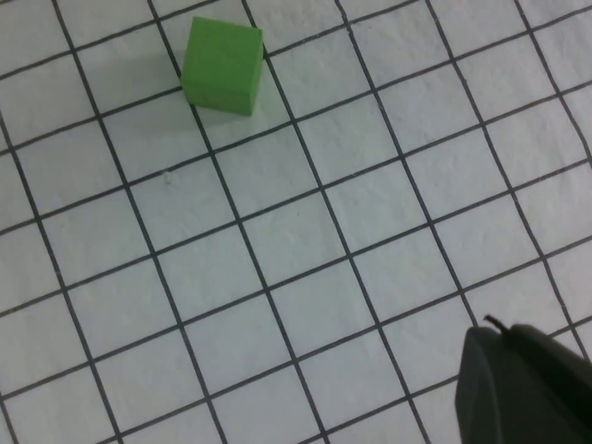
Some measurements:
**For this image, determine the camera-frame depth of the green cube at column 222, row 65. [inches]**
10.6 inches

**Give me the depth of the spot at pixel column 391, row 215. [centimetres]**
30.1 centimetres

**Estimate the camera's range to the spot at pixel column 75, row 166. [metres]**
0.293 metres

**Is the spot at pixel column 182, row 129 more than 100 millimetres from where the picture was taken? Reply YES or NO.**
YES

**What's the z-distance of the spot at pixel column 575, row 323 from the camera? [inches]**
11.8 inches

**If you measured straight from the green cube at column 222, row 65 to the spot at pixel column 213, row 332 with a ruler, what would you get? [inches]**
5.3 inches

